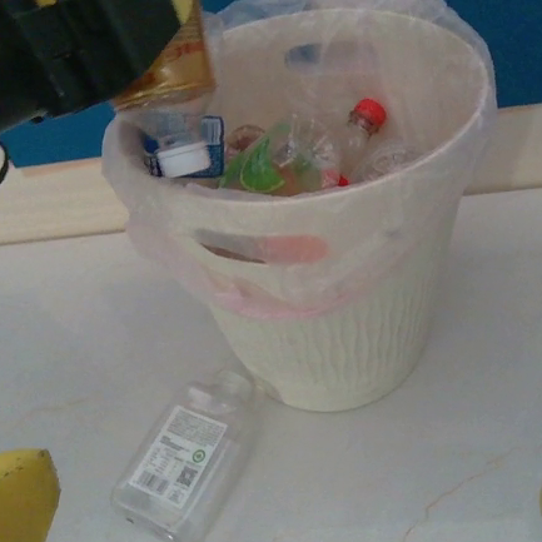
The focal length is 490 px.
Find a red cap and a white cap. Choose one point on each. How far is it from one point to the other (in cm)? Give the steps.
Red cap: pixel (371, 109), depth ≈ 45.1 cm
White cap: pixel (182, 162), depth ≈ 32.3 cm
Offset in the image plane ≈ 16.8 cm
Depth offset = 45.1 - 32.3 = 12.8 cm
Distance = sqrt(offset in the image plane^2 + depth offset^2) = sqrt(16.8^2 + 12.8^2) = 21.1 cm
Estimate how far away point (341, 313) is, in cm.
36.6
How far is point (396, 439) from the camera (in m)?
0.485
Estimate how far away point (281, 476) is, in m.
0.478
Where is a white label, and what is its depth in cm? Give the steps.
Position in the image: (173, 466)
Edges: (155, 496), (202, 416)
Apparent size = sqrt((202 - 155)^2 + (496 - 416)^2) = 93 px
Actual size ≈ 8.1 cm
Depth = focal length * actual size / apparent size = 490 * 8.1 / 93 = 42.7 cm
